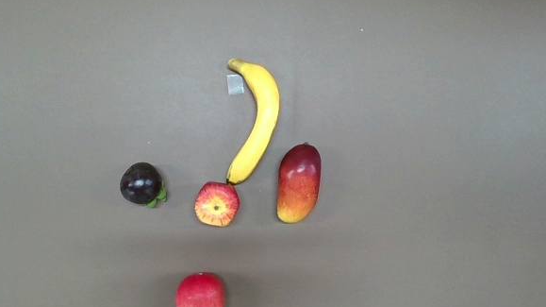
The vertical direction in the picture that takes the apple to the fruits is down.
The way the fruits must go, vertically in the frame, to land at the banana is up.
